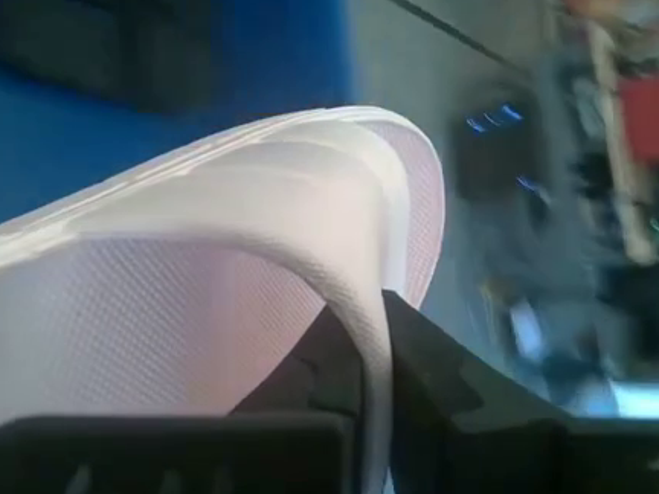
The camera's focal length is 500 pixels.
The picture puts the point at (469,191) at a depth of 2.823m.
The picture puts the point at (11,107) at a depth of 0.400m.
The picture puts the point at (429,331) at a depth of 0.085m.
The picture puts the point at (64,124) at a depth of 0.431m.
